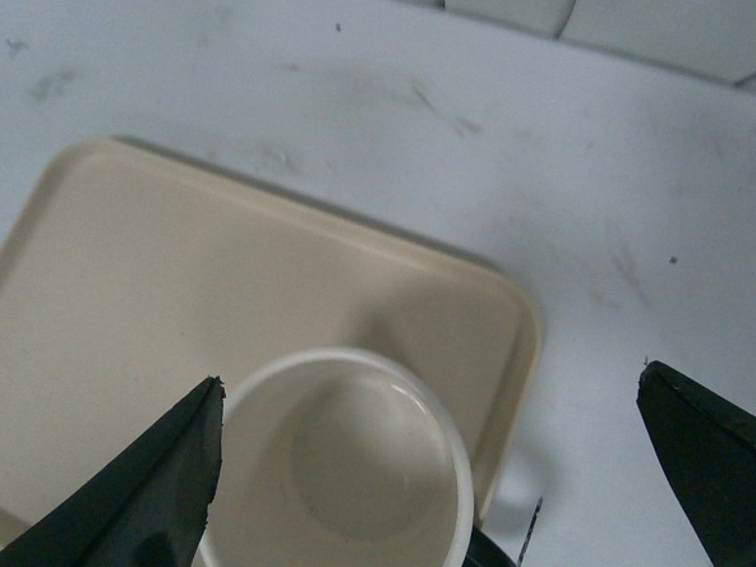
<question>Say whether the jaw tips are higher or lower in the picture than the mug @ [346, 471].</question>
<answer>The jaw tips are higher in the picture.</answer>
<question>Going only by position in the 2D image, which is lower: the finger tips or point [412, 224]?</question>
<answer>In the 2D image, the finger tips appear lower than point [412, 224].</answer>
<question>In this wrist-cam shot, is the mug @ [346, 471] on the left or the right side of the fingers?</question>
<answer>Left.</answer>
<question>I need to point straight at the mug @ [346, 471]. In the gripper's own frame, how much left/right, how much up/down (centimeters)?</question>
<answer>The gripper should go 1.9 cm to the left and 14.4 cm down.</answer>
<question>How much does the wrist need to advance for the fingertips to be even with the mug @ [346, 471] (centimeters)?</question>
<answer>About 9.1 cm along the axis.</answer>
